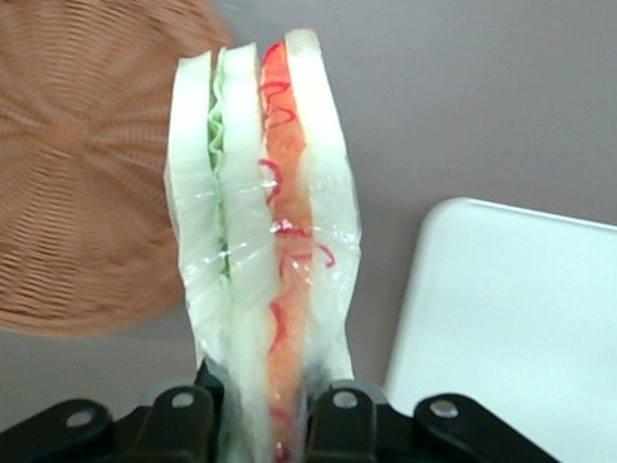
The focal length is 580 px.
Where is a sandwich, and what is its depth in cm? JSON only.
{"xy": [265, 248], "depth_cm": 13.8}
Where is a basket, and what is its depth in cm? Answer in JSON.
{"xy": [12, 130], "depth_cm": 44.7}
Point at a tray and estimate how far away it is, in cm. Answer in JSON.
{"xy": [593, 354], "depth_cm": 49.4}
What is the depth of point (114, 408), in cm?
49.5
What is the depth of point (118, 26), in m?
0.436
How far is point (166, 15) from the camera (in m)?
0.420
